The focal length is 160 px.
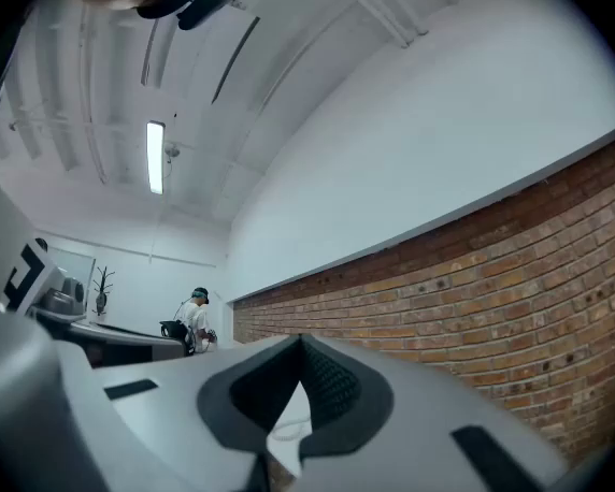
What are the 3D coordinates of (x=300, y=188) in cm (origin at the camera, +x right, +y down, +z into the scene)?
(-5.6, -48.5, 133.4)

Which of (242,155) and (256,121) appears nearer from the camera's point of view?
(256,121)

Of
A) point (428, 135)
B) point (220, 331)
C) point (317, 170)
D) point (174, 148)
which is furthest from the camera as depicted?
point (220, 331)

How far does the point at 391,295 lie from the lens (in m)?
0.734

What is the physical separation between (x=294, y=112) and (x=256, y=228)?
1.440 meters

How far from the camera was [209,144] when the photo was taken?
174.6 cm

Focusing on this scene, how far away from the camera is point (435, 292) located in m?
0.581

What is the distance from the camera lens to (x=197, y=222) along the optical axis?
300.9 centimetres

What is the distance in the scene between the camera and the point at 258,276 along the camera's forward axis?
164.9cm

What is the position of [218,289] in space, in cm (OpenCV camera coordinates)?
(-169.7, 82.6, 280.3)

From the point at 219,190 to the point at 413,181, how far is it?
277.3cm

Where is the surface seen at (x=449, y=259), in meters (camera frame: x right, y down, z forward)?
(0.602, 0.050, 0.566)

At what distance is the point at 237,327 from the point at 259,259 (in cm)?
148.5

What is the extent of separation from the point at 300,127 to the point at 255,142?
0.603 metres

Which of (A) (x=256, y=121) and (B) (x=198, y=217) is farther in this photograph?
(B) (x=198, y=217)

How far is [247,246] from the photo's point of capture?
6.920 feet

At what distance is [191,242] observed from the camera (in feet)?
9.233

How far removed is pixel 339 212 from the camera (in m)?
0.937

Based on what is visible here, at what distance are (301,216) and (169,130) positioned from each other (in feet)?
6.892

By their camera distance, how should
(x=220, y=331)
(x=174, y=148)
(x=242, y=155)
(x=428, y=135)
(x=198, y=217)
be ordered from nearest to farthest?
1. (x=428, y=135)
2. (x=174, y=148)
3. (x=242, y=155)
4. (x=220, y=331)
5. (x=198, y=217)

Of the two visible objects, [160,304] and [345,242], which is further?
[160,304]

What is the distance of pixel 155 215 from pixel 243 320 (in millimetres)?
2737

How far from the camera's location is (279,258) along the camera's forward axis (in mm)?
1387
